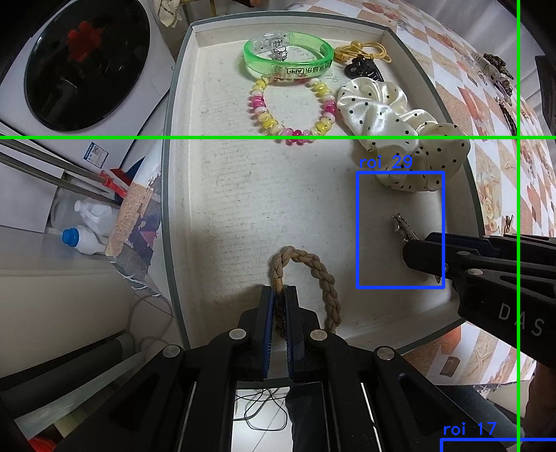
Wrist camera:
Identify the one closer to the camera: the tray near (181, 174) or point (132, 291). the tray near (181, 174)
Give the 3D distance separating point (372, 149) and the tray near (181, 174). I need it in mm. 126 millimeters
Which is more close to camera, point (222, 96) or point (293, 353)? point (293, 353)
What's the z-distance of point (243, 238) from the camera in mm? 129 millimeters
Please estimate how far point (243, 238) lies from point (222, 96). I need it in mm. 115 millimeters
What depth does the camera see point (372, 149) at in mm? 124 millimeters
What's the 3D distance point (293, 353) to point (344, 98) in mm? 158 millimeters
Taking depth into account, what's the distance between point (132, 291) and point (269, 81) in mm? 831 millimeters
